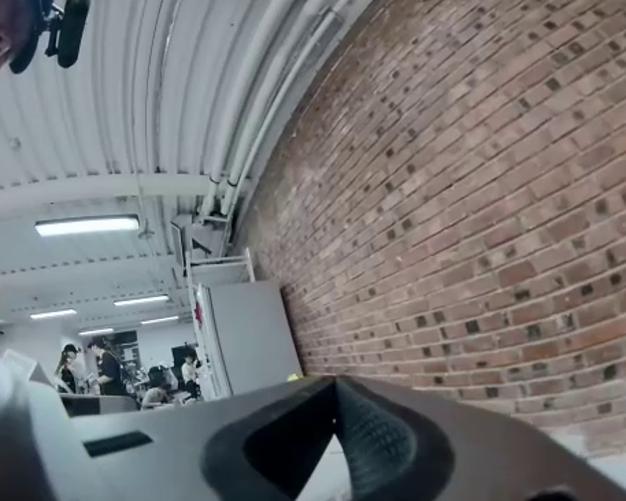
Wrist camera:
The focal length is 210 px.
What distance separates the surface at (517,163) from the camera? Report lengths in mm. -> 408 mm
Find the difference in distance from the camera, the surface at (377,251) versus the surface at (460,299). Report lengths in mm. -> 298 mm
is the surface at (486,362) nearer to camera compared to the surface at (288,347) -> yes
Please report the distance between the lens and the surface at (276,206). Report lengths in mm. -> 1702 mm
Next, the distance between the surface at (517,163) and the surface at (276,206). Report lengths in mm. -> 1562 mm
Distance between the surface at (460,299) and the surface at (204,121) please
Report lengths in mm. -> 2237 mm
Estimate how far from the lens the surface at (204,121) is. Report lengths in mm. -> 1641 mm
Measure the straight-line distance from the surface at (486,362) to the surface at (377,251). Report lengths in mm. -> 589 mm
